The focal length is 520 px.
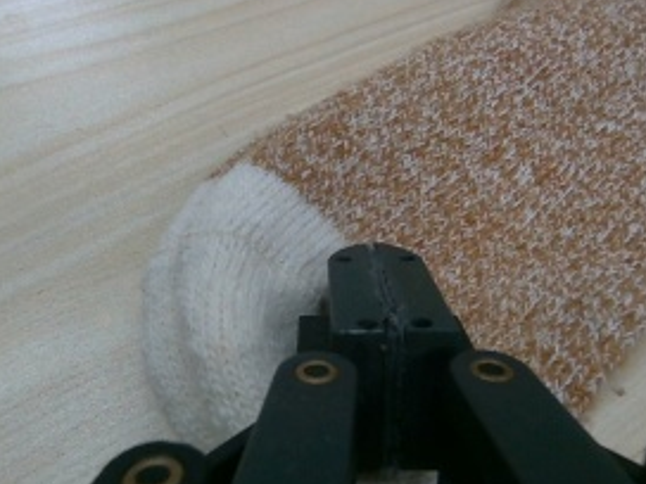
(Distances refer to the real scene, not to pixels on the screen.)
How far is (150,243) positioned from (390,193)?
59 mm

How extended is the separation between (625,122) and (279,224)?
11.1 cm

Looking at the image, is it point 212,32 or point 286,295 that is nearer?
point 286,295

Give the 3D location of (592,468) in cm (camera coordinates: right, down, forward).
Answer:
(2.7, 2.3, 5.1)

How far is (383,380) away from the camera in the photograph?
78mm

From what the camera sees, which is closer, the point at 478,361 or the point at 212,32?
the point at 478,361

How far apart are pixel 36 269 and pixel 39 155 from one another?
0.106ft

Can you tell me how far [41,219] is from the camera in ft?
0.416

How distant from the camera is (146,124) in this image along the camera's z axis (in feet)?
0.464

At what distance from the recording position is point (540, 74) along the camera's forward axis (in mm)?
155

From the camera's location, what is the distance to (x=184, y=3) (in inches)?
6.40

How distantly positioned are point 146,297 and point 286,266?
32mm

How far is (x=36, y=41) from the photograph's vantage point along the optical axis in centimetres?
15.0

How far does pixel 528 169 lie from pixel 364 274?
67 millimetres

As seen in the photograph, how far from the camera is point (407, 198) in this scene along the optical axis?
0.125 metres

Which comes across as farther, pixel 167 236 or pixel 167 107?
pixel 167 107

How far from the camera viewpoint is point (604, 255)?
0.118 metres

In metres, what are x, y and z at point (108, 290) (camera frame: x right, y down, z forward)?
(-0.050, 0.011, 0.120)

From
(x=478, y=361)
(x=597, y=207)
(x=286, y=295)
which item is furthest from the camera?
(x=597, y=207)

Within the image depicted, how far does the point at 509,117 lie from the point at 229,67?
0.082 metres

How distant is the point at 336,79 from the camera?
0.156 meters

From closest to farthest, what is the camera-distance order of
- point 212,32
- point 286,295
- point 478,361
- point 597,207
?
point 478,361
point 286,295
point 597,207
point 212,32

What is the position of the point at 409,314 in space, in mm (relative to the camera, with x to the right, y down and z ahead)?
(13, 11, 79)
